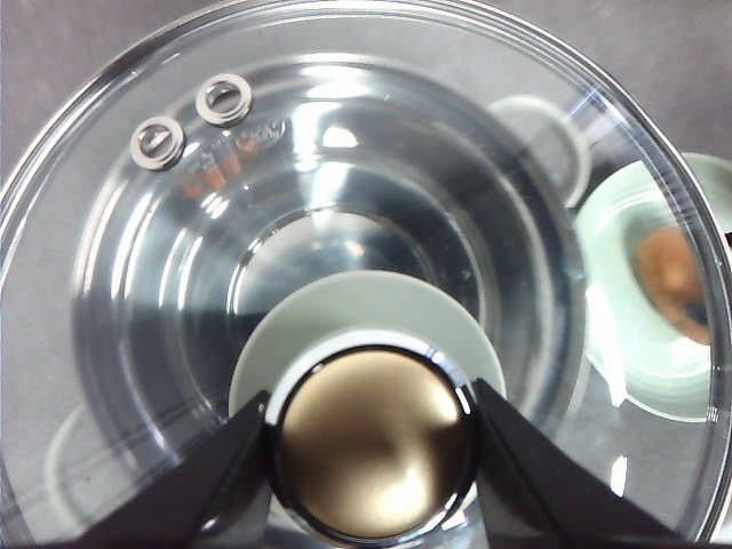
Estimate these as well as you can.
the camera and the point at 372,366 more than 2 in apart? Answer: yes
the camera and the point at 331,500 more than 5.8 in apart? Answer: no
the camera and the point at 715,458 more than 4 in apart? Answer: yes
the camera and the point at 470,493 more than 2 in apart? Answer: yes
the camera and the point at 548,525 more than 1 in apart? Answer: yes
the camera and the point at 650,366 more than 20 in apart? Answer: no
